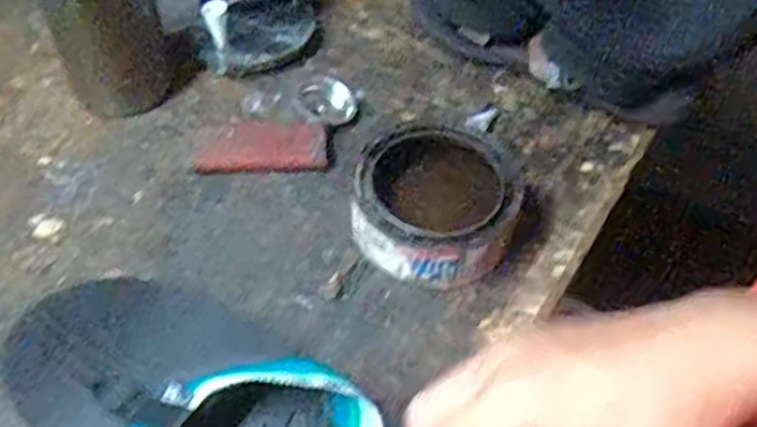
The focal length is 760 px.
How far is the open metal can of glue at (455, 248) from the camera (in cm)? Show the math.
Opposite edges: (350, 203), (521, 203)
True span ≈ 11.0 cm
Span in pixels = 521 − 350 = 171 px
Depth = focal length × true span ÷ span in pixels = 760 × 11.0 ÷ 171 = 48.9 cm
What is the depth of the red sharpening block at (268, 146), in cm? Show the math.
Opposite edges: (199, 148), (327, 145)
True span ≈ 9.0 cm
Span in pixels = √((327 − 199)² + (148 − 145)²) = 128 px
Depth = focal length × true span ÷ span in pixels = 760 × 9.0 ÷ 128 = 53.4 cm
